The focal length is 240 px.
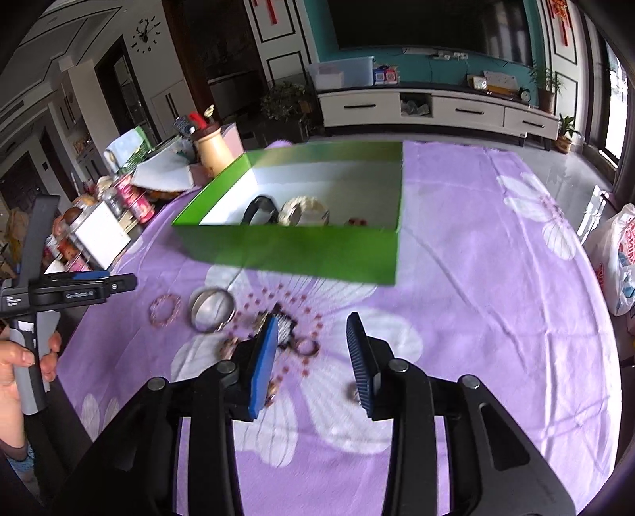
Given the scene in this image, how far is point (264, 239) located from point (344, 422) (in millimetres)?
183

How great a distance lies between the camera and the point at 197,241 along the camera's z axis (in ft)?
0.944

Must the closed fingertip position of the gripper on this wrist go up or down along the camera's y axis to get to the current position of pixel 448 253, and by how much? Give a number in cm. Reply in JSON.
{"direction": "up", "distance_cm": 4.2}

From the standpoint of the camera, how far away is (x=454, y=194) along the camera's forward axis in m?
0.320

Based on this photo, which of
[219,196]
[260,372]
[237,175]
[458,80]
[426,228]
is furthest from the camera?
[458,80]

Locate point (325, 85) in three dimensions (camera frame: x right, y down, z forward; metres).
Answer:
(0.090, -1.290, 1.502)

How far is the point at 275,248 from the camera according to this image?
24.7cm

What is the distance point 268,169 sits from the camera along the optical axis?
16.53 inches

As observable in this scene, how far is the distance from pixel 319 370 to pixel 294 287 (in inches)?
3.86

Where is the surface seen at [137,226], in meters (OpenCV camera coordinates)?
(-0.453, -0.082, 0.504)

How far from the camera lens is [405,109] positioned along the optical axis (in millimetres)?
1499

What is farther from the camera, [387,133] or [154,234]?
[387,133]

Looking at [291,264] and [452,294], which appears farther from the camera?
[291,264]

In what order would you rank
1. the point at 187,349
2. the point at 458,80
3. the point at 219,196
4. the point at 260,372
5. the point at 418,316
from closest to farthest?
the point at 260,372 → the point at 418,316 → the point at 187,349 → the point at 219,196 → the point at 458,80

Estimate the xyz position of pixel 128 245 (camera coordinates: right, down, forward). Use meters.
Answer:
(-0.428, -0.030, 0.448)

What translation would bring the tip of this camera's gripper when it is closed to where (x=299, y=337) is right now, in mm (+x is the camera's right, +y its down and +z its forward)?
(-14, 39, 92)

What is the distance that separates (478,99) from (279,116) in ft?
5.263

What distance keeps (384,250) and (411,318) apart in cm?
6.9

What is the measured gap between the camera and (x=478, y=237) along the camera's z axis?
0.254 m

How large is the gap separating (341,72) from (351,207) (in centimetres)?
167.4

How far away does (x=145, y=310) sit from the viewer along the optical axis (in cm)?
28.6

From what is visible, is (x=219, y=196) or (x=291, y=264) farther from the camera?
(x=219, y=196)

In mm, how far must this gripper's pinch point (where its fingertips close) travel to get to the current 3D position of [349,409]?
94

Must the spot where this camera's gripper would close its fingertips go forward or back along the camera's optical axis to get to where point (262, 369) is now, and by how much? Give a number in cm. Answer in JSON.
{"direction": "back", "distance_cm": 4.8}

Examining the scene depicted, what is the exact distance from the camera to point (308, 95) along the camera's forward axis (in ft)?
5.439

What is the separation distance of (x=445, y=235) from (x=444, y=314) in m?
0.110

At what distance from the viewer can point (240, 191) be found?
16.22 inches
